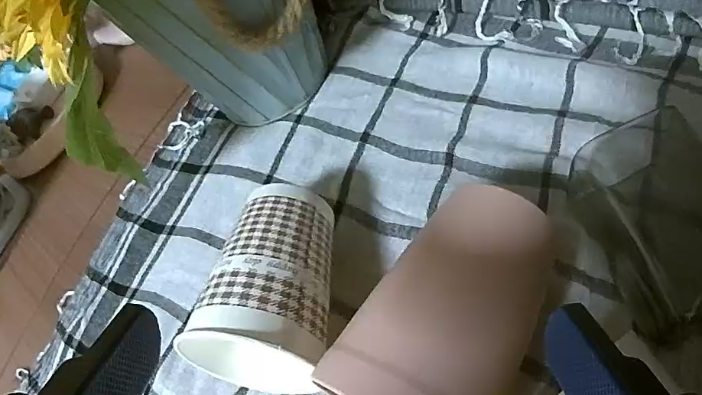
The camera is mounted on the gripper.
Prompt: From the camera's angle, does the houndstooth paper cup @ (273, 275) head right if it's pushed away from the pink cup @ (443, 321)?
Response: no

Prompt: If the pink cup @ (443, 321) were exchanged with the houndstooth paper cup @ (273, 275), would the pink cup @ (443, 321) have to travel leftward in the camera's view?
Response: yes

